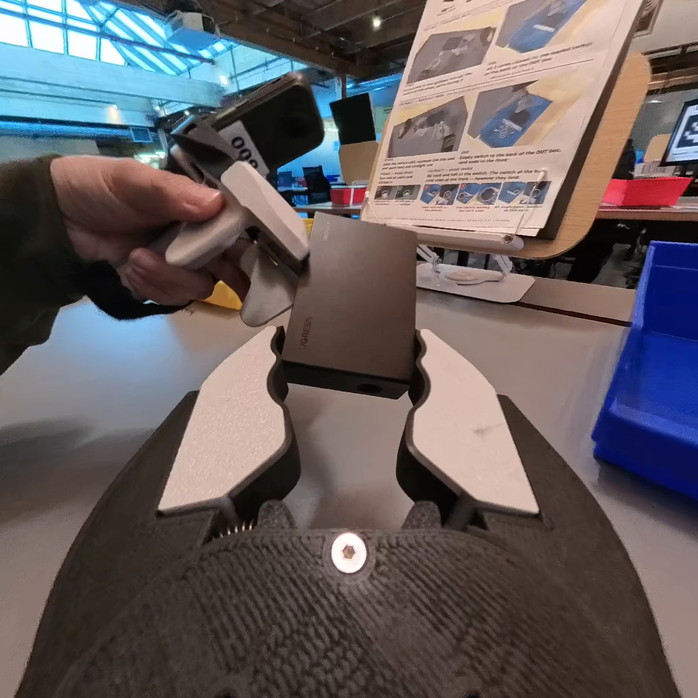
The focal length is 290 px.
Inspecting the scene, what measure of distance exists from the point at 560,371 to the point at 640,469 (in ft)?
0.428

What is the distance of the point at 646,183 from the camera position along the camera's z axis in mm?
1233

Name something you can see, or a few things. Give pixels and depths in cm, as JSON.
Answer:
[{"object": "grey table", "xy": [113, 396], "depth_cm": 28.8}, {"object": "instruction sheet", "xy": [487, 124], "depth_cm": 40.7}, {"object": "dark switch", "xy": [355, 298], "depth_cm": 12.7}]

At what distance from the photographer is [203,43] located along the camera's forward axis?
4.159m

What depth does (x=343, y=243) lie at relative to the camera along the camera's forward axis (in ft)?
0.458

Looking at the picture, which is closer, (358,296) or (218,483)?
(218,483)

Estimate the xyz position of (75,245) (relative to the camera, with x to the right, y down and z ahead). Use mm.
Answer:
(-167, -63, 179)

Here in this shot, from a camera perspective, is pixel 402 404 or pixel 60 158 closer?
pixel 60 158

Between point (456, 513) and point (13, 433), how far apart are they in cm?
36.1

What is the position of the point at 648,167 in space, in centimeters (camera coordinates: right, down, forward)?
(265.5, -160.9, 259.4)

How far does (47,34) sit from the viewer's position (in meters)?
4.307

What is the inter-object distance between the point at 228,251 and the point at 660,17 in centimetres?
786.1

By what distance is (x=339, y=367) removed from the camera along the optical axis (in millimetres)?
113

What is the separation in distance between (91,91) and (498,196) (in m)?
7.478

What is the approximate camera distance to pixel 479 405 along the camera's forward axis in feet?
0.280

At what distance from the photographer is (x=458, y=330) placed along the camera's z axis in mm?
386

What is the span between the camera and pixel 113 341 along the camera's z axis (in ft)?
1.280

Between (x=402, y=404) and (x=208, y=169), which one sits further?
(x=402, y=404)
